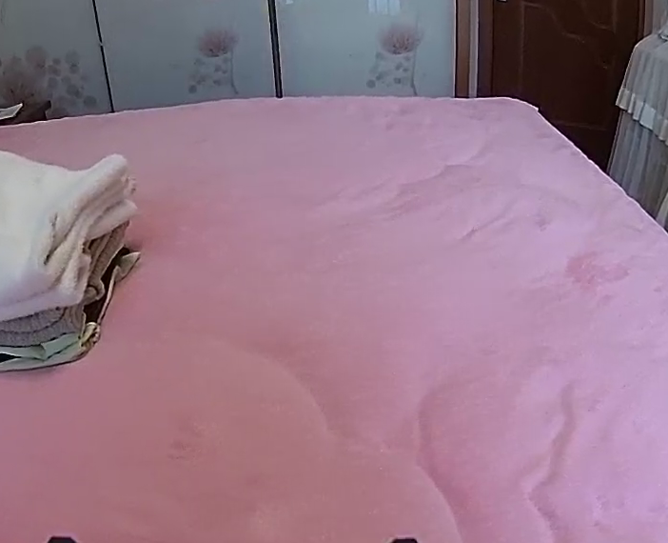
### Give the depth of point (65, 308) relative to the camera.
approx. 586 mm

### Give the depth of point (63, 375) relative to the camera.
approx. 566 mm

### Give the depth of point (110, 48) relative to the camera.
approx. 2185 mm

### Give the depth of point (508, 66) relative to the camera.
approx. 2792 mm

